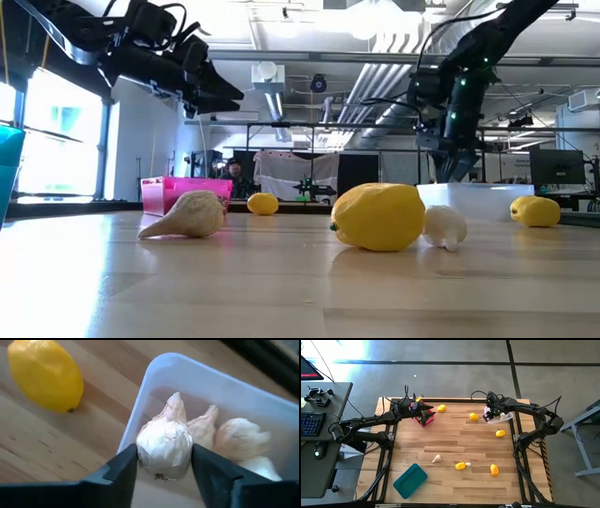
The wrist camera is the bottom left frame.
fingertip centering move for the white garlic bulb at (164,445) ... left by 0.1 inches / up by 0.5 inches
